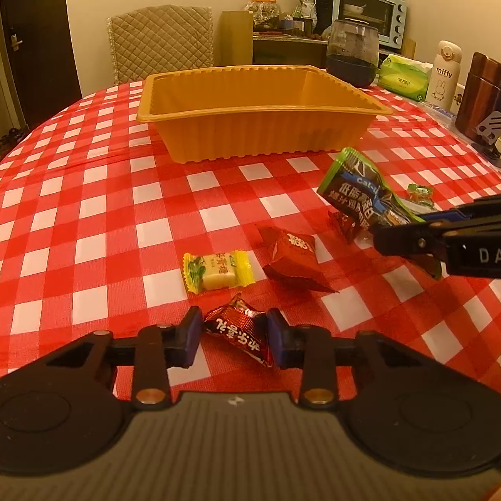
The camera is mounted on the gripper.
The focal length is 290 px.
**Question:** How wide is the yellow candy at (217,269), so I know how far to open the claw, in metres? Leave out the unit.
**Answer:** 0.024

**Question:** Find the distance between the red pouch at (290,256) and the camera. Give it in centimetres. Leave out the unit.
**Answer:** 17.1

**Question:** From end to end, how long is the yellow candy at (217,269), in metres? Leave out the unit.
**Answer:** 0.046

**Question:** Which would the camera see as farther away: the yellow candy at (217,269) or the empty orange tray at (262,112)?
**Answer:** empty orange tray

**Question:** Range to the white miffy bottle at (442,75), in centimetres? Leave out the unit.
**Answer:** 43.2

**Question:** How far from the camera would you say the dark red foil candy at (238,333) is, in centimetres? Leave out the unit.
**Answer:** 14.1

